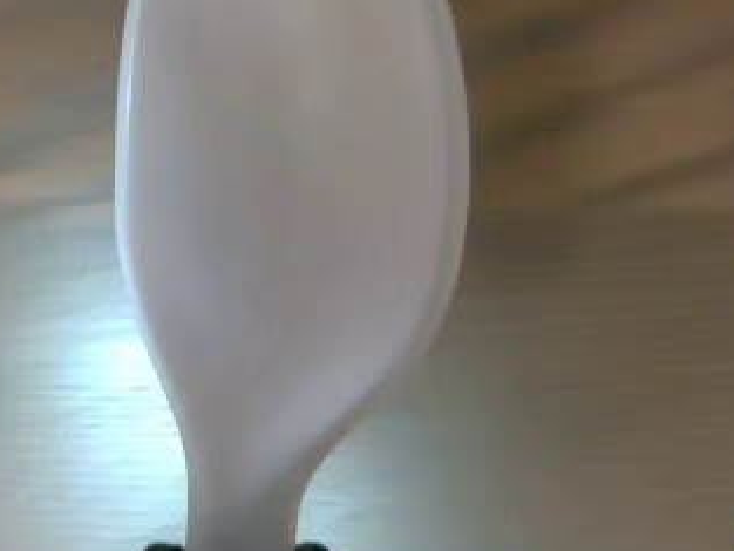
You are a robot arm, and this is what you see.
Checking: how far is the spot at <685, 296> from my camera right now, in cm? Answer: About 21.0 cm.
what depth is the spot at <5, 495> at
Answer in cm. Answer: About 23.8 cm.
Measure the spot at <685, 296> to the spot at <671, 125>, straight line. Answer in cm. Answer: About 4.5 cm.
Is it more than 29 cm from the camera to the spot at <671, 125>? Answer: Nope.
